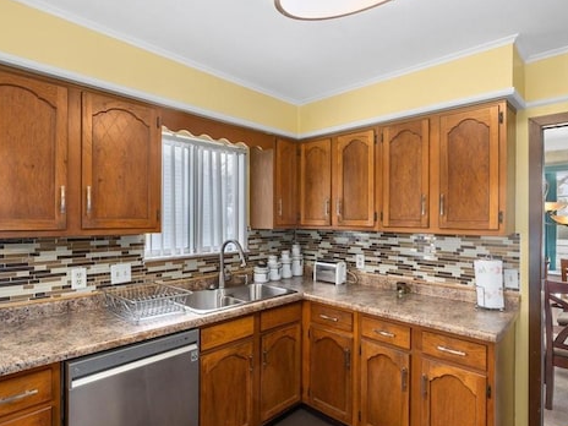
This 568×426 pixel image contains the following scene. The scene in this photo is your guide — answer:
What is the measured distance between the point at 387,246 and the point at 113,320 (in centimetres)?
203

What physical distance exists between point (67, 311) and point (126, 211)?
670 mm

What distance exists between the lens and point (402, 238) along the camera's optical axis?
8.64 ft

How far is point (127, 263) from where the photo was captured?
7.11ft

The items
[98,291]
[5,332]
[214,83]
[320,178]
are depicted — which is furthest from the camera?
[320,178]

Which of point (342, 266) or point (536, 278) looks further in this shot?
point (342, 266)

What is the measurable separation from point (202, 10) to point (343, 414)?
2.59 meters

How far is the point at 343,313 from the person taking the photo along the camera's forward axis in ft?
7.43

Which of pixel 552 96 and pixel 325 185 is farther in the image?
pixel 325 185

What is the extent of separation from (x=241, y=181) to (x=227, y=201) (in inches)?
9.1

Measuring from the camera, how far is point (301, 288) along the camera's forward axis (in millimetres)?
2606

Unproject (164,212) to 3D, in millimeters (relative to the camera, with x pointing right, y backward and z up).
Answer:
(-884, -2471, -1)

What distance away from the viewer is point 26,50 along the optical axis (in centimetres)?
160

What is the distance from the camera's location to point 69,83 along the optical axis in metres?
1.73

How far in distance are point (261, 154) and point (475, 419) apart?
237 cm

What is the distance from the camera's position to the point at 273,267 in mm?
2930

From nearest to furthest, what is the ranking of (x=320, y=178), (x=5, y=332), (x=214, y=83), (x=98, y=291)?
(x=5, y=332) < (x=98, y=291) < (x=214, y=83) < (x=320, y=178)

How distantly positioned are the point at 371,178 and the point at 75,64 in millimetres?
1955

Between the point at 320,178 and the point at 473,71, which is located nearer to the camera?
the point at 473,71

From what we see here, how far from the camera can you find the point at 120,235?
6.75 feet

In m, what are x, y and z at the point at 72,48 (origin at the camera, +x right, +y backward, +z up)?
(-1.08, -1.75, 0.84)

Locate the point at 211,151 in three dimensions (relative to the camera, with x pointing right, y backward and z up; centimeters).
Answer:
(-60, -278, 50)

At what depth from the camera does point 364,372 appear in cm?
214
